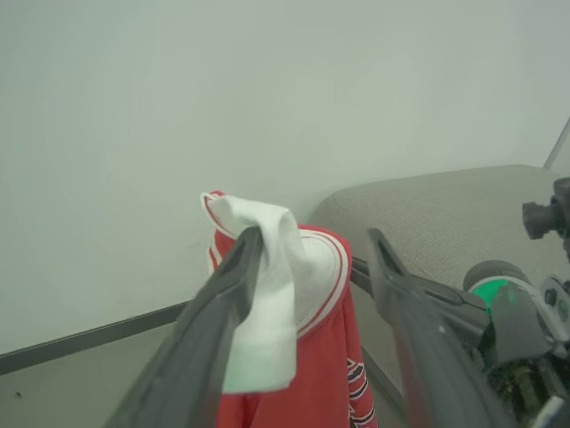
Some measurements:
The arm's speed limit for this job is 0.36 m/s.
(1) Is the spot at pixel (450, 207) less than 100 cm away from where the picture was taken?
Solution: yes
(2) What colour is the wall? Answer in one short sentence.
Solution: The wall is white.
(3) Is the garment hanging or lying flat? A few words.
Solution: Hanging from the gripper
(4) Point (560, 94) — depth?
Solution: around 94.8 cm
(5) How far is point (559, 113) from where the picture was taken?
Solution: around 98.9 cm
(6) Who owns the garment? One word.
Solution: Unknown
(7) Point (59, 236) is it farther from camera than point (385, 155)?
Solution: no
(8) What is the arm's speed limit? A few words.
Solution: 0.36 m/s
